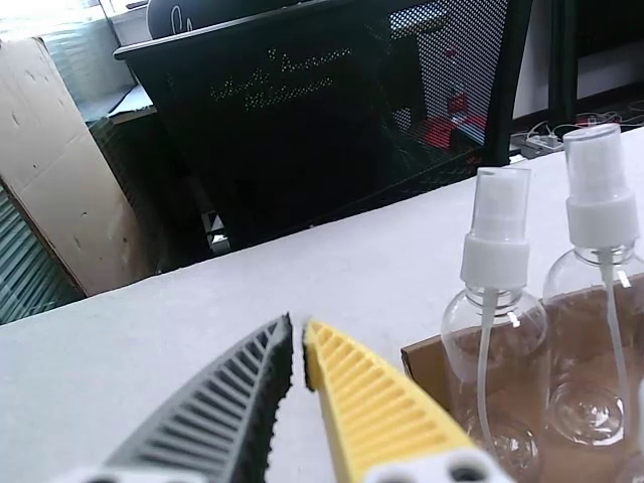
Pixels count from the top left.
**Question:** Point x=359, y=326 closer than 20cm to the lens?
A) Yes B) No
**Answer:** B)

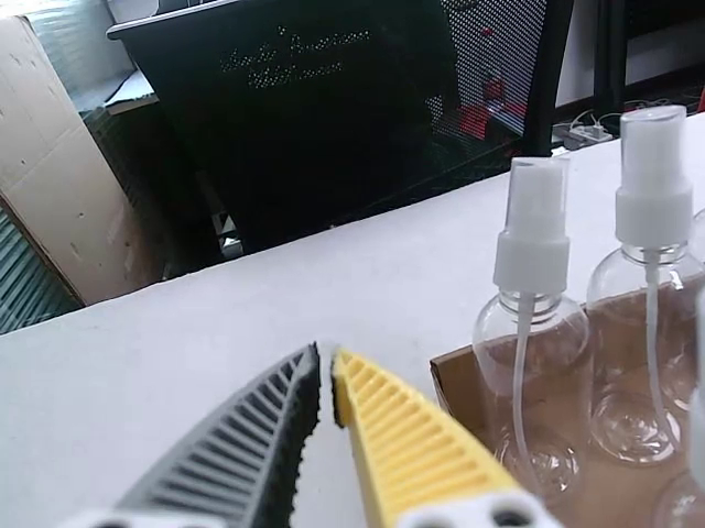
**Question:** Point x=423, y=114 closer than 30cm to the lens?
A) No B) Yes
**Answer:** A)

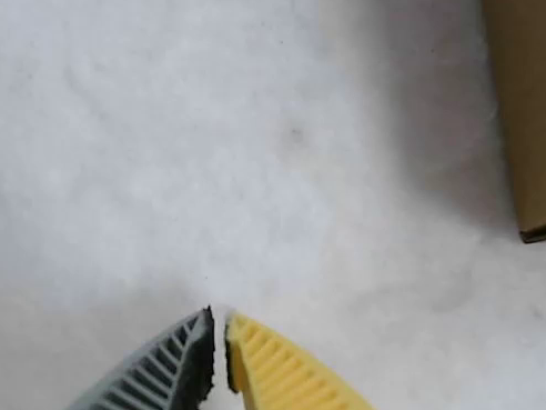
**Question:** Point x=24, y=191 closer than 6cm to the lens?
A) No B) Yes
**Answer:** A)

